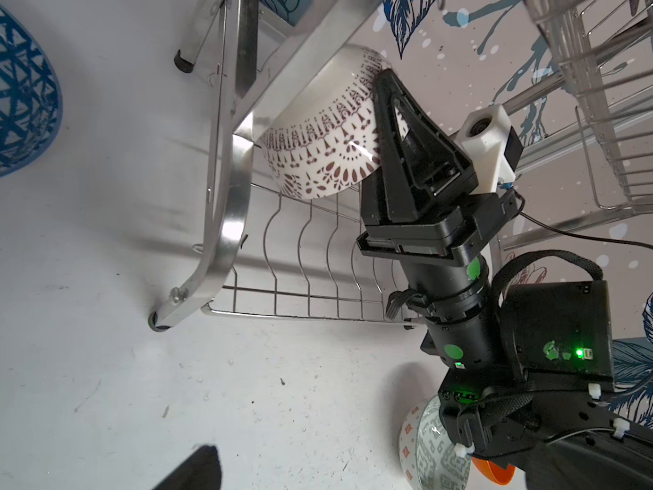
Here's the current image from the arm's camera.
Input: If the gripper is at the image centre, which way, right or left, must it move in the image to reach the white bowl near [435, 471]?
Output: right
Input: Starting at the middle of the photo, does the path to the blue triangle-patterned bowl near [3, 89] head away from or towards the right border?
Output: away from
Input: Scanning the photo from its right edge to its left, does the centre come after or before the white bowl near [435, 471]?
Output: after
